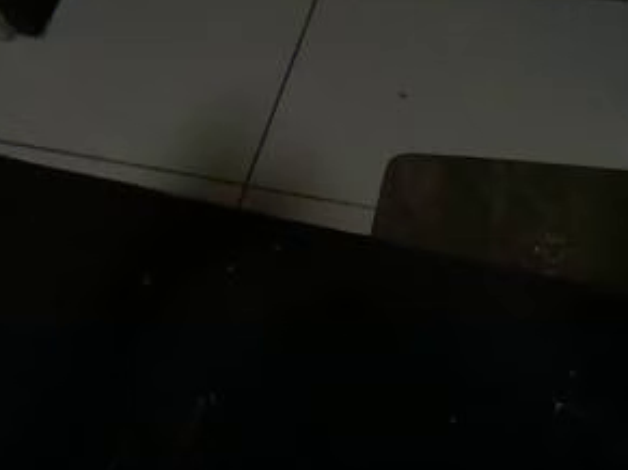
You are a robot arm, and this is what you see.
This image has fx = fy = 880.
<question>Does the gap between the lens and point (x=113, y=102) exceed 200 centimeters?</question>
<answer>No.</answer>
<question>please estimate depth for point (x=534, y=63)</question>
<answer>87.1 centimeters.</answer>
<question>Need depth of point (x=495, y=220) from the camera.</question>
<answer>80.2 centimeters.</answer>
<question>How far back from the lens is point (x=113, y=113)?</question>
<answer>95.1 centimeters.</answer>
<question>how far away is point (x=590, y=119) from the camera in this shot</question>
<answer>82.8 centimeters.</answer>
